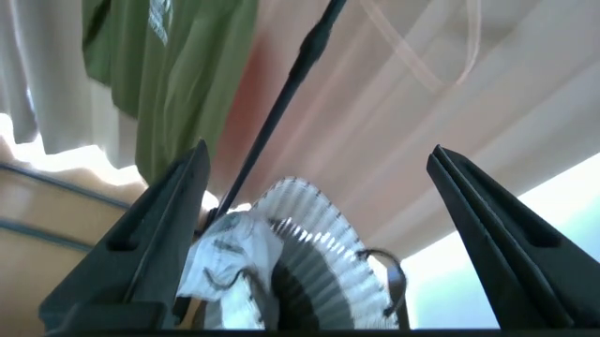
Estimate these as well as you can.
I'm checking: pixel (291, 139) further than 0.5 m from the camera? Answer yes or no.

yes

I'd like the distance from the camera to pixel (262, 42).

0.665 m

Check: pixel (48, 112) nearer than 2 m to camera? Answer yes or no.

yes

